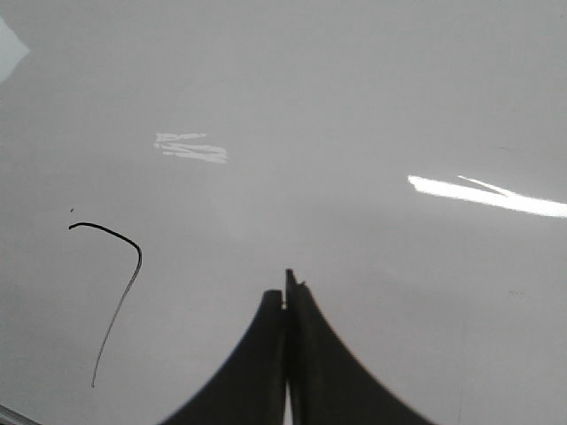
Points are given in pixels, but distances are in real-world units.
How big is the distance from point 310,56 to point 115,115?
203 mm

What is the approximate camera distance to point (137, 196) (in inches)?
16.66

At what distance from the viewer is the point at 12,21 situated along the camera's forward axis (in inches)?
18.76

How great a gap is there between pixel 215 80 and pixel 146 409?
1.029ft

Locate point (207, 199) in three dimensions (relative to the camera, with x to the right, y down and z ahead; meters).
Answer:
(-0.066, -0.002, 0.396)

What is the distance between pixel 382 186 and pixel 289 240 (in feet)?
0.29

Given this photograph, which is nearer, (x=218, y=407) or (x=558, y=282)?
(x=218, y=407)

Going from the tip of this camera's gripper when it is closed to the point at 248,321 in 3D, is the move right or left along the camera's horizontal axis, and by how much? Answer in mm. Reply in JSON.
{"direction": "left", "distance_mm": 31}

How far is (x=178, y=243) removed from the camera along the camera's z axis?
40.6cm

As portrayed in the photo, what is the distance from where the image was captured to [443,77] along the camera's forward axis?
326 millimetres

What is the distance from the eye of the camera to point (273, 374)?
75 millimetres

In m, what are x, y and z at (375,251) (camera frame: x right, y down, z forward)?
(0.074, 0.039, 0.340)

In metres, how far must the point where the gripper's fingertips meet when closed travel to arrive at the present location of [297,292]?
0.01

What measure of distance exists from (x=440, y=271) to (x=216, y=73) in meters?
0.25

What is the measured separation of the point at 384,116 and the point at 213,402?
30.4 centimetres

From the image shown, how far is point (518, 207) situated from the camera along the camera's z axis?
1.006 feet

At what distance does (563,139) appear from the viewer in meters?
0.30

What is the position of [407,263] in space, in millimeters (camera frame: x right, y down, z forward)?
(96, 46, 331)

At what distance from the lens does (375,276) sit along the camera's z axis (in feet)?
1.11

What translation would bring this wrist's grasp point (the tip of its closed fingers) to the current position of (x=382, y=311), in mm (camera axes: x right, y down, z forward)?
(75, 52, 221)

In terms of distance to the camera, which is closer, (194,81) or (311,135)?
(311,135)

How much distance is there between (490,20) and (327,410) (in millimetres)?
333

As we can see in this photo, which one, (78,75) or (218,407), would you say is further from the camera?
(78,75)

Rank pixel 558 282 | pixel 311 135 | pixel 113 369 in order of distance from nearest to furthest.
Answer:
pixel 558 282 < pixel 311 135 < pixel 113 369

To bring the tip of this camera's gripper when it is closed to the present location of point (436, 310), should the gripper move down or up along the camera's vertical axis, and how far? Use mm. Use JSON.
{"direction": "down", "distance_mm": 48}

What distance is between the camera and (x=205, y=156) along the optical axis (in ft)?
1.30

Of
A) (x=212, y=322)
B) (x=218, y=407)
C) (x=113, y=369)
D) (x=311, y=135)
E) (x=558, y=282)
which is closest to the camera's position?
(x=218, y=407)
